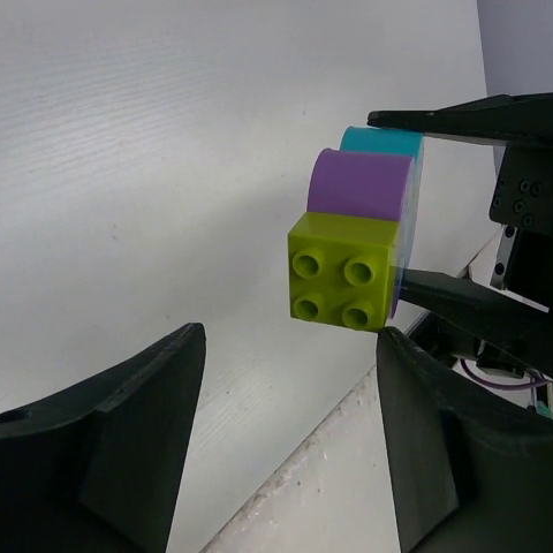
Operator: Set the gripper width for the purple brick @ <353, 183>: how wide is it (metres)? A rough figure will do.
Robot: It measures about 0.03 m.
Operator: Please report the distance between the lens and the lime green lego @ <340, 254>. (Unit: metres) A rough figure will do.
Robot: Around 0.13 m.
